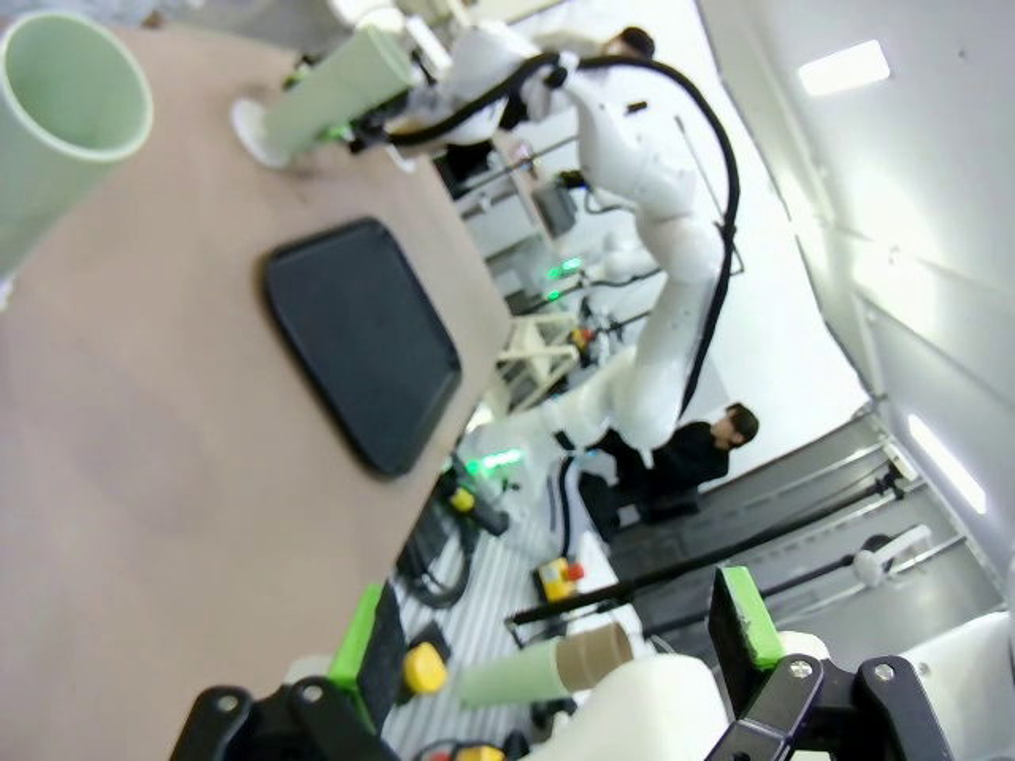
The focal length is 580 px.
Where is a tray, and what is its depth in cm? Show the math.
Pixel: (362, 341)
Endpoints: (311, 238), (426, 442)
Apparent size = sqrt((426 - 311)^2 + (442 - 238)^2) = 234 px
Real size: about 26.9 cm
Distance from the camera = focal length * real size / apparent size = 580 * 26.9 / 234 = 66.7 cm
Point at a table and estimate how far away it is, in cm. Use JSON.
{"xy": [141, 476], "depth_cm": 30.9}
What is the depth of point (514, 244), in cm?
243.0
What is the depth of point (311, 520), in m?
0.450
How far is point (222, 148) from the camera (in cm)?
49.5
